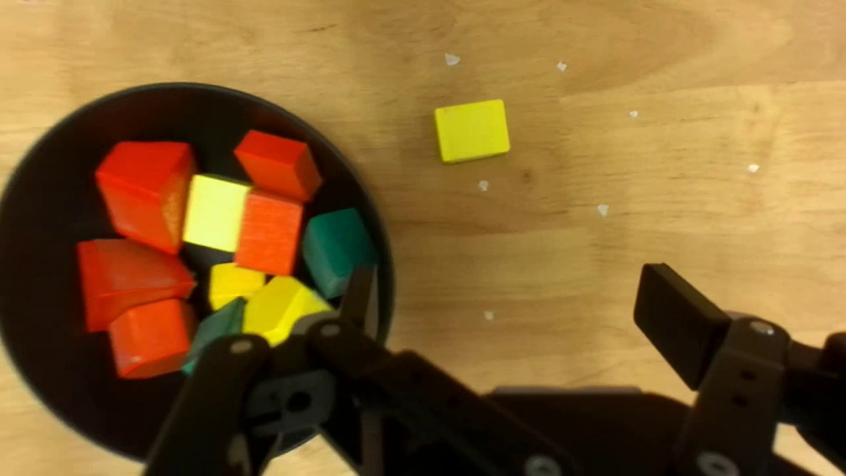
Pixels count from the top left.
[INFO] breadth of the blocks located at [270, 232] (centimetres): 2.7
